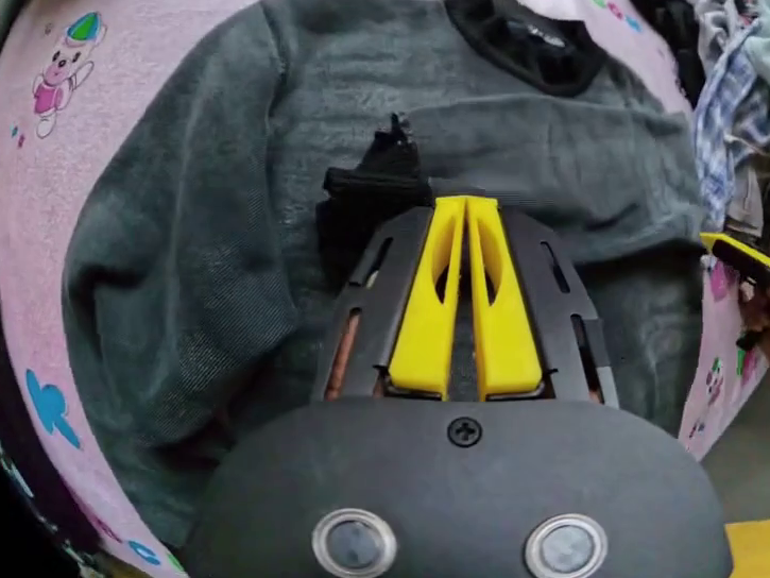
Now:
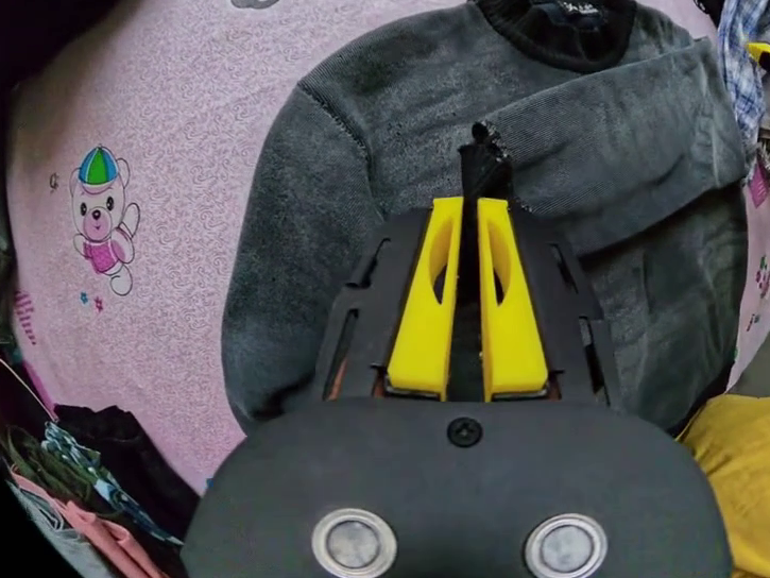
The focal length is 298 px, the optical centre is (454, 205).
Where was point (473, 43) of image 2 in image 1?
[428, 28]
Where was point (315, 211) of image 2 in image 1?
[210, 92]
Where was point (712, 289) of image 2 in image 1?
[653, 373]
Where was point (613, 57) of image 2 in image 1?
[571, 89]
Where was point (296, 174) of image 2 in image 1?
[216, 64]
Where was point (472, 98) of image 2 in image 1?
[407, 68]
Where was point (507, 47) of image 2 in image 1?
[459, 40]
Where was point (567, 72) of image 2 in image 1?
[516, 81]
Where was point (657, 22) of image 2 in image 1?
[627, 77]
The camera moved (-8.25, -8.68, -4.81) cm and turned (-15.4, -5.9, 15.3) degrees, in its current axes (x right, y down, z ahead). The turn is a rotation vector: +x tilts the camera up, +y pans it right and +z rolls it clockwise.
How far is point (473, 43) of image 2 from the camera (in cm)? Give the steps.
Match in image 1: (428, 28)
Lens distortion: too large to triangulate
Depth ~ 29.1 cm
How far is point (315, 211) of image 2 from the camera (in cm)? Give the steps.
Match in image 1: (210, 92)
Lens distortion: too large to triangulate
Depth ~ 21.8 cm
